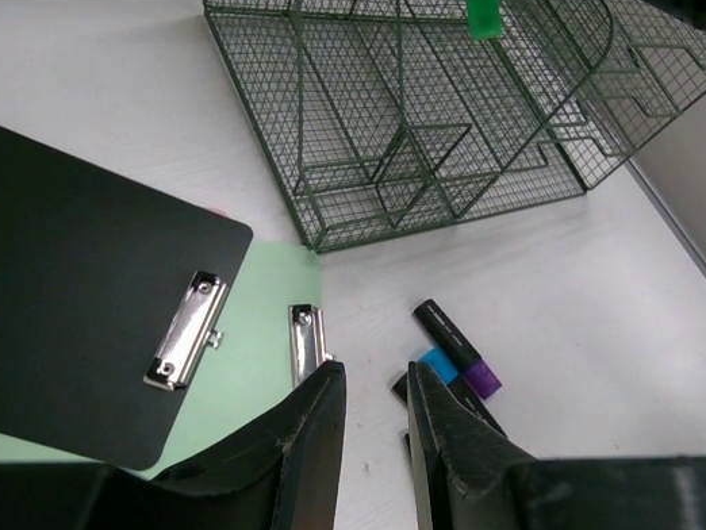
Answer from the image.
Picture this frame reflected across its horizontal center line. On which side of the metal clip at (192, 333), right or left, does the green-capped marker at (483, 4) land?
Right

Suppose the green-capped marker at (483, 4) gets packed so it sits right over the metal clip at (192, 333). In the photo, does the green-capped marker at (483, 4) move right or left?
Left

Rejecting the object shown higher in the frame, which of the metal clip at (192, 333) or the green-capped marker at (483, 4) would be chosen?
The metal clip

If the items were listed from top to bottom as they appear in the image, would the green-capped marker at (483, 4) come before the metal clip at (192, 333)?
Yes

